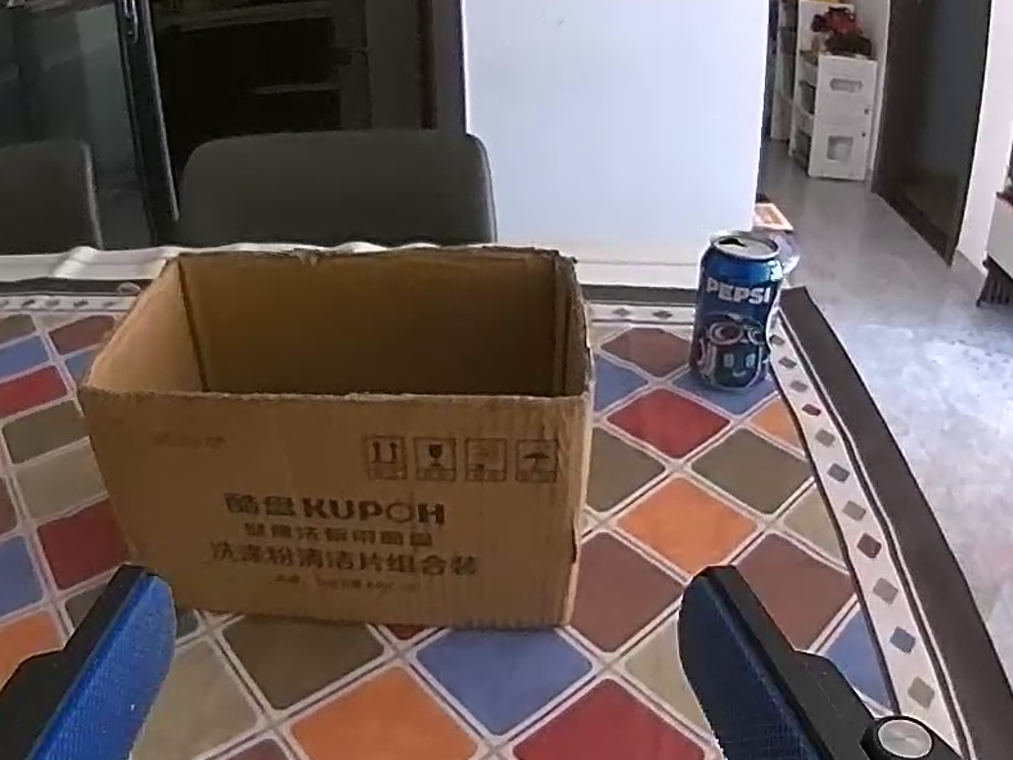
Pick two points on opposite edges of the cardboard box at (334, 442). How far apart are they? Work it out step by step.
Actual span ≈ 20.6 cm
Edge pixels: (333, 622), (337, 248)
Span in pixels = √((337 - 333)² + (622 - 248)²) = 374 px
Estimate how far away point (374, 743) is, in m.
0.337
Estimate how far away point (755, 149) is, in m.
1.473
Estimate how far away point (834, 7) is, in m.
3.174
